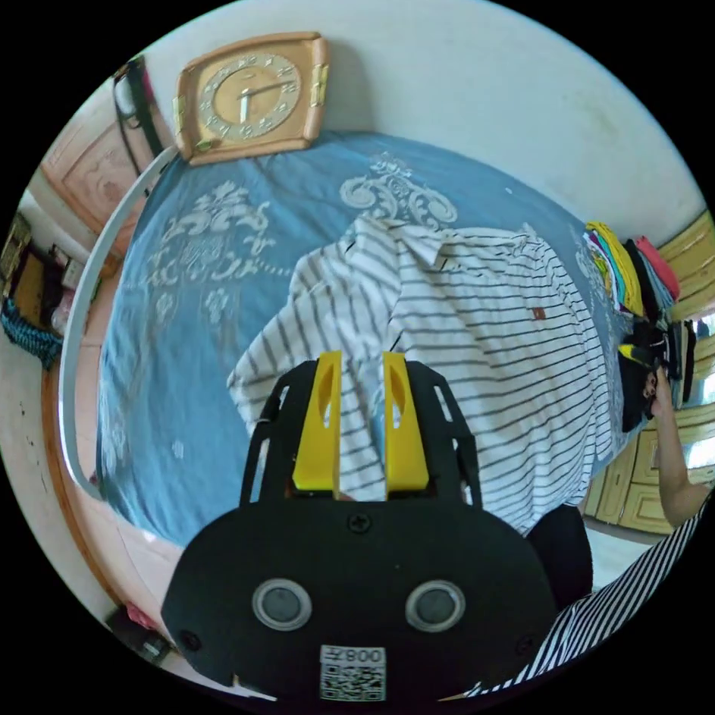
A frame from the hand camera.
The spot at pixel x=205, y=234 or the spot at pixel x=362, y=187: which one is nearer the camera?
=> The spot at pixel x=205, y=234 is closer to the camera.
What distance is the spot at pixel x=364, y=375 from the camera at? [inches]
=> Approximately 12 in.
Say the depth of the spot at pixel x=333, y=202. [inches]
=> The spot at pixel x=333, y=202 sits about 14 in away.
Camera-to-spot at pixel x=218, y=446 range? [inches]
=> Looks like 10 in.
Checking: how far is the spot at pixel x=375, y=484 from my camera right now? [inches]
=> Looks like 11 in.
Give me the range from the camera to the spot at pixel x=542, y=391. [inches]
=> Roughly 13 in.
